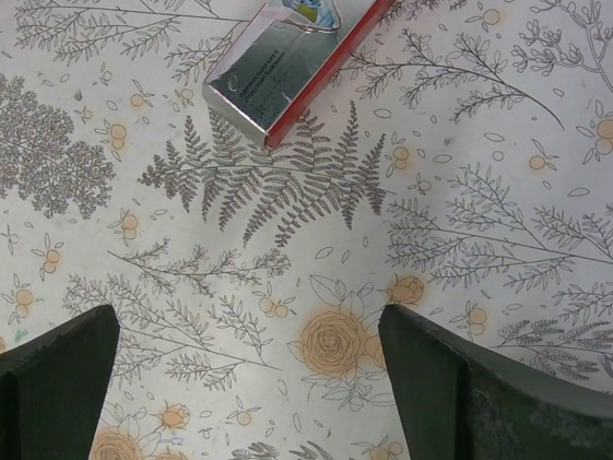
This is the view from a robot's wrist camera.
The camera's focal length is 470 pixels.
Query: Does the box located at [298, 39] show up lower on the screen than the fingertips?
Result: No
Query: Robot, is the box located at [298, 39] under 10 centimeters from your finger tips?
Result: No
